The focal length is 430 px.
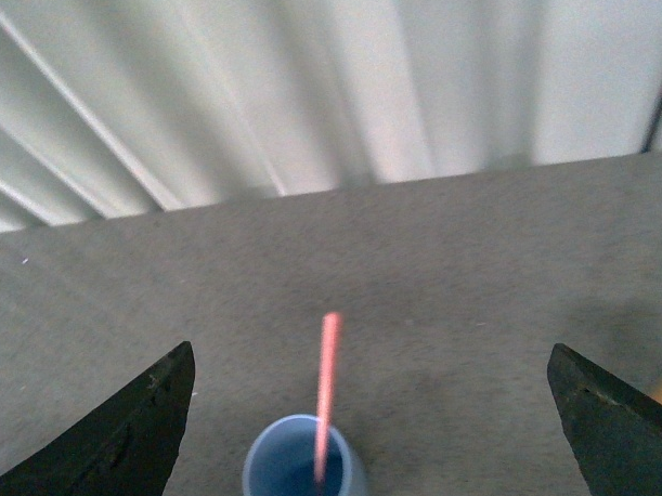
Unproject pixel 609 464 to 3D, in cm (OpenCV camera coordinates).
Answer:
(5.2, 4.0, 7.9)

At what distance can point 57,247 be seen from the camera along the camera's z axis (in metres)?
0.735

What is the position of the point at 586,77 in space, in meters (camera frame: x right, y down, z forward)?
(0.252, -0.169, 0.428)

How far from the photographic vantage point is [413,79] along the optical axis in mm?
446

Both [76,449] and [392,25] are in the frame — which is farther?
[392,25]

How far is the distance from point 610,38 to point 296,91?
1.013 ft

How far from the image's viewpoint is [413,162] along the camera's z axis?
1.803ft

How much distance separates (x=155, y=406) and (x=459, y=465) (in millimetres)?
345

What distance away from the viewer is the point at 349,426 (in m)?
0.404

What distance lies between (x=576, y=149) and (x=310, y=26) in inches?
13.10

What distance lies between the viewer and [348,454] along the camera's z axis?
29.3 cm

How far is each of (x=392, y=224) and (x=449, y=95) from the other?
15.9cm

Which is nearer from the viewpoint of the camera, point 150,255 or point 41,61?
point 41,61

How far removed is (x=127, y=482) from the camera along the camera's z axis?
7.3cm

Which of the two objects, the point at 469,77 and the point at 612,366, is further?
the point at 469,77

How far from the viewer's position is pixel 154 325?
0.558 meters

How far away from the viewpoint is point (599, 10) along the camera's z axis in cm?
37.6
